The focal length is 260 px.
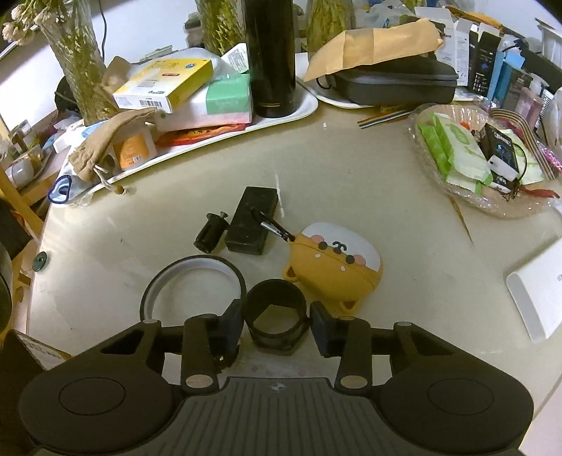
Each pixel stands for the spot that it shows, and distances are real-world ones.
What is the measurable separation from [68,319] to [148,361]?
234 millimetres

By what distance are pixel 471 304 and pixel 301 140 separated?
27.2 cm

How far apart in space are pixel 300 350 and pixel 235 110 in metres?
0.292

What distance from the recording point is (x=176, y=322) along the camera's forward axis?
7.80 inches

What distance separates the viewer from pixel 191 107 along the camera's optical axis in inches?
11.69

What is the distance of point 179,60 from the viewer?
0.294 meters

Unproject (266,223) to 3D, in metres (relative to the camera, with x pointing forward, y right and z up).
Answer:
(0.223, -0.011, 0.017)

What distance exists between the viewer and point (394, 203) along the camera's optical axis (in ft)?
0.824

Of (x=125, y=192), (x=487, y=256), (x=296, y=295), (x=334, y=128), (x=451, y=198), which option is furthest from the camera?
(x=334, y=128)

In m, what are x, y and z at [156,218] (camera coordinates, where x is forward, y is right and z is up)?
(0.264, -0.133, 0.028)

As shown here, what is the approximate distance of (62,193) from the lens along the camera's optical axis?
25.0cm

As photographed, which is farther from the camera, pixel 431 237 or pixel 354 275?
pixel 431 237

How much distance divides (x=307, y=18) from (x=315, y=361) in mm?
597

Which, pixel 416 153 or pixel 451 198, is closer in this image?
pixel 451 198

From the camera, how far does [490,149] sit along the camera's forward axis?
9.02 inches

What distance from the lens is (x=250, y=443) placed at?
0.116 feet

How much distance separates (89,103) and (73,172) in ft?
0.634

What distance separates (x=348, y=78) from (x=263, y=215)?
0.240 metres

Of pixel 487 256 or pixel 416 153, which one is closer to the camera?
pixel 487 256

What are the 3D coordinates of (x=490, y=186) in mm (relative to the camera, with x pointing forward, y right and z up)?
(240, 261, 71)

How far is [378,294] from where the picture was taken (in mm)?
200

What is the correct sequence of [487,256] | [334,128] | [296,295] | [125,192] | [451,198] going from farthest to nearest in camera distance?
[334,128] → [125,192] → [451,198] → [487,256] → [296,295]

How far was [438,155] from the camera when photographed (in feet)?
0.808
